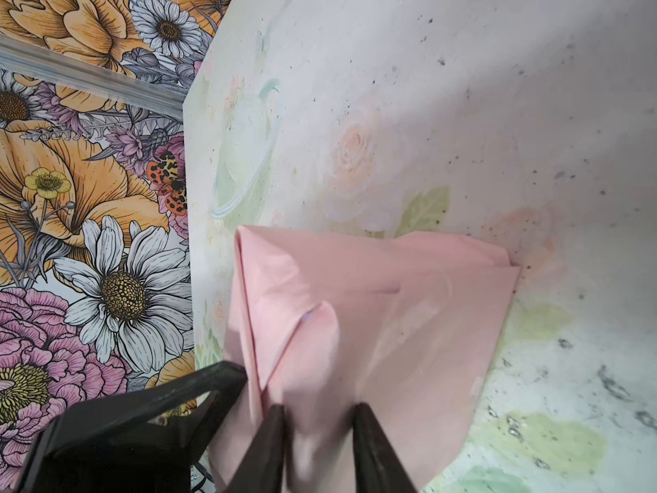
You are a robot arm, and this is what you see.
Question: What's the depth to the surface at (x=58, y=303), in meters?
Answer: 0.527 m or so.

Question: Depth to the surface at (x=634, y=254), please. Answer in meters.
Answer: Looks like 0.125 m.

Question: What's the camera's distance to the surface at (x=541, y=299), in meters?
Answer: 0.148 m or so.

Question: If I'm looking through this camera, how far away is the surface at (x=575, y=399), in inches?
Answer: Around 5.4 in.

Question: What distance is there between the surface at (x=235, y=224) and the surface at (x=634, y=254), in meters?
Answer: Around 0.428 m.

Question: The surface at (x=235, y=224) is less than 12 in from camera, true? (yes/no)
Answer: no

